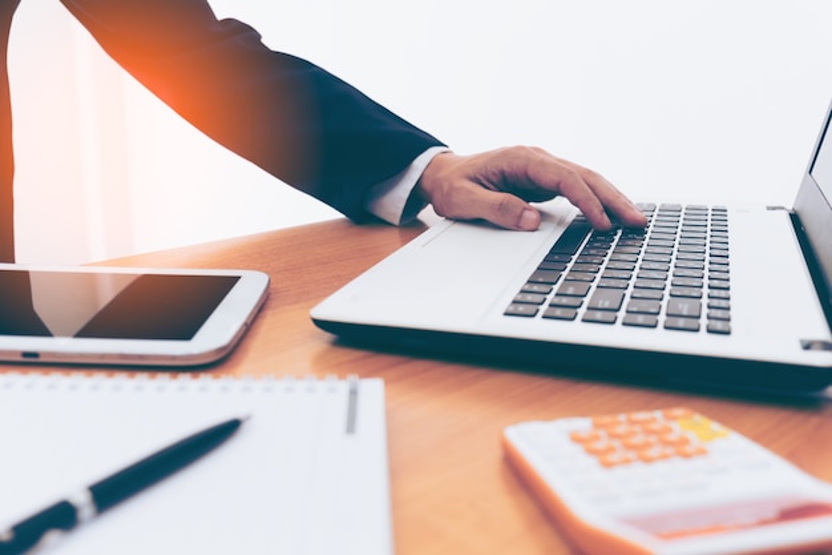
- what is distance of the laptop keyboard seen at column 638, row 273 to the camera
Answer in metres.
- 0.683 m
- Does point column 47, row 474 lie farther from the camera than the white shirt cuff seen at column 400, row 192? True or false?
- false
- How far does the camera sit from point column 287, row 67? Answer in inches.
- 34.9 in
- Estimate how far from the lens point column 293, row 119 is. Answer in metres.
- 0.881 m
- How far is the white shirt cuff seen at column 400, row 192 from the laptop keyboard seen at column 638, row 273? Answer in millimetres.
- 263 mm
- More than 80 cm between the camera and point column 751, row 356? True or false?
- false
